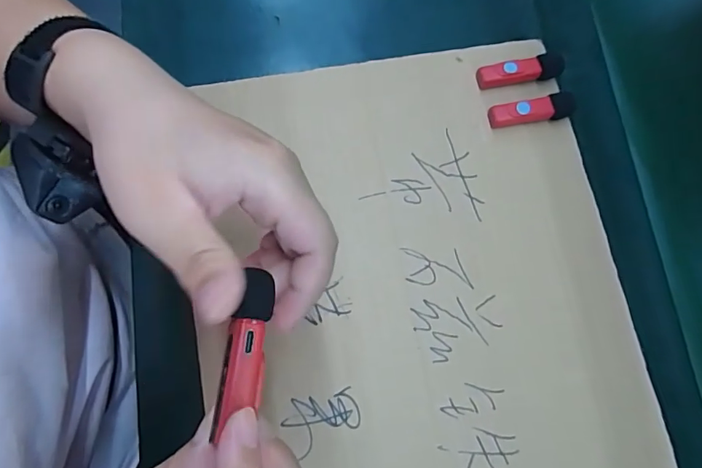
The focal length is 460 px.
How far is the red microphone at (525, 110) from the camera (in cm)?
34.4
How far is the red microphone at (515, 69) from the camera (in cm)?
35.1
